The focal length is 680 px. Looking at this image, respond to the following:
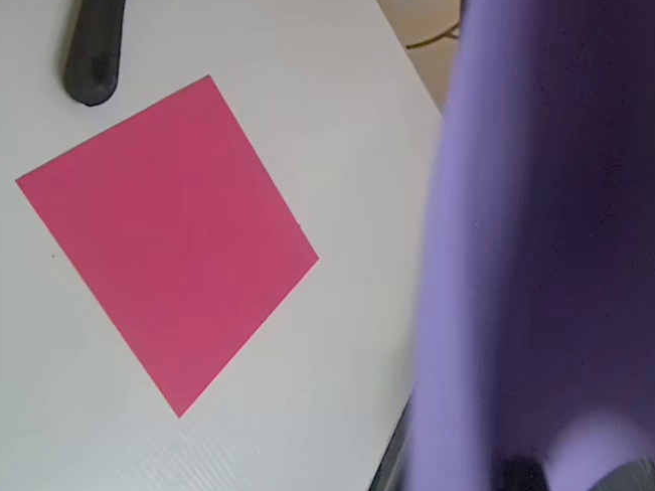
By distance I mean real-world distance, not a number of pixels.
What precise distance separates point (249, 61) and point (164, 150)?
10.6 centimetres

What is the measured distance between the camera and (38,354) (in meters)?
0.376

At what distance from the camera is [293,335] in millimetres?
488

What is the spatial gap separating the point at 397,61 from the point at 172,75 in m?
0.266

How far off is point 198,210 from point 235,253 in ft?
0.116

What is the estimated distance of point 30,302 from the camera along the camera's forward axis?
37.8 cm

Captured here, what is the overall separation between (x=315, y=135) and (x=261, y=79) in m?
0.060

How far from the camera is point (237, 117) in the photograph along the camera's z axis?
0.495m

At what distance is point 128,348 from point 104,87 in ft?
0.441

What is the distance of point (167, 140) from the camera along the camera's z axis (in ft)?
1.475

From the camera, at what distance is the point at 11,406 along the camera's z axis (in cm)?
36.4

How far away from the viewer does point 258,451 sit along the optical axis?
0.452 meters

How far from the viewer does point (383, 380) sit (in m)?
0.543

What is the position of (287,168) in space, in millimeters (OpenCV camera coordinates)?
(-26, -55, 518)

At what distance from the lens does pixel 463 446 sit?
75mm

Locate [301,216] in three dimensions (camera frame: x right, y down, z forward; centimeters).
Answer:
(-1.5, -2.2, 51.7)

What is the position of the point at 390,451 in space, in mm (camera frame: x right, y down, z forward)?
(52, 138, 531)
